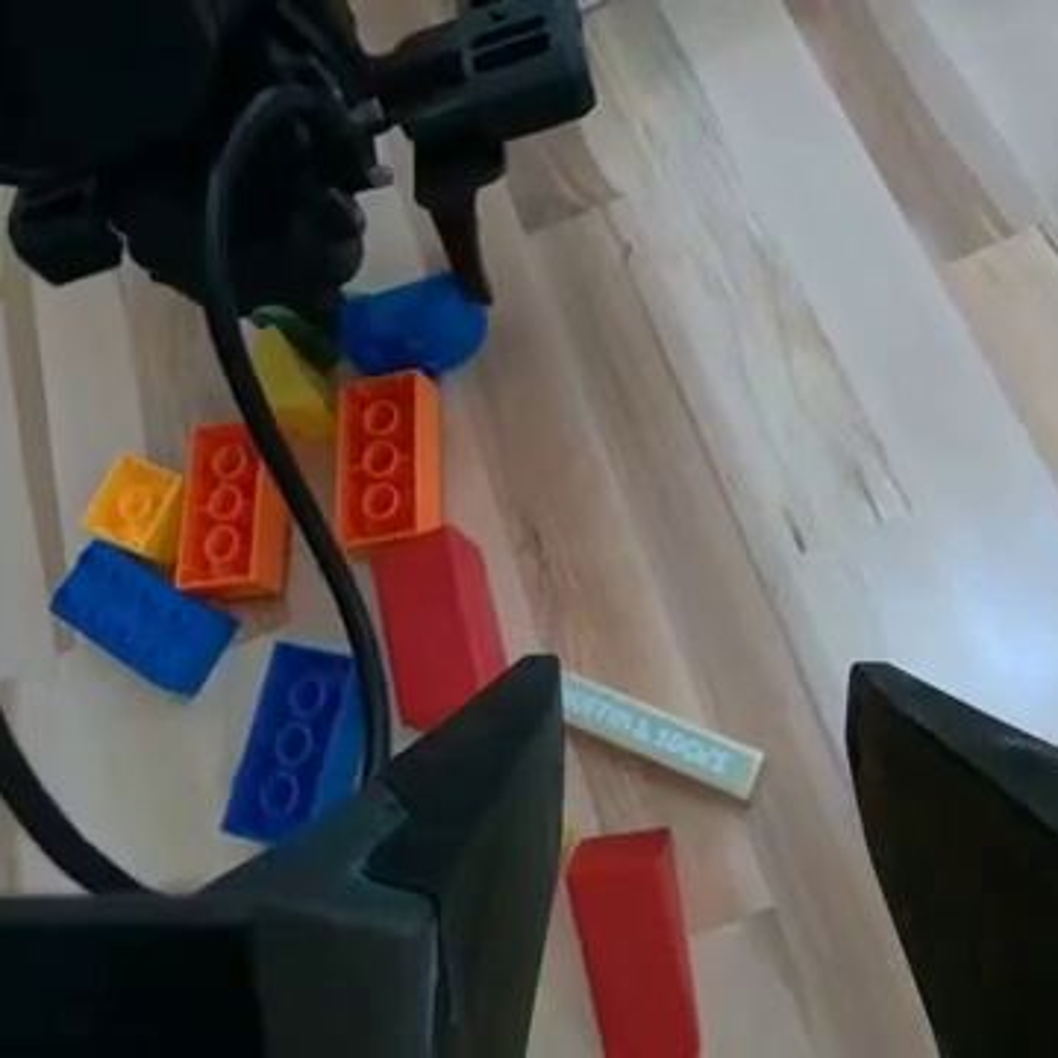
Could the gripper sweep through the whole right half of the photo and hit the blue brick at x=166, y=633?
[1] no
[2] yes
1

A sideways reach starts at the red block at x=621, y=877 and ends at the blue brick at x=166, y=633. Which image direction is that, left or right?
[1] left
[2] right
1

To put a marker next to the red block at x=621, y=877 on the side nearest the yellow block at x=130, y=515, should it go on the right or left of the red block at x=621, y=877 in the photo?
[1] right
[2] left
2

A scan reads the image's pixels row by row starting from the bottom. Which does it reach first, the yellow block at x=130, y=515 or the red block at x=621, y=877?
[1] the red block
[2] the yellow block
1

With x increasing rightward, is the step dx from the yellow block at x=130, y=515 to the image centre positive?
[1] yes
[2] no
1

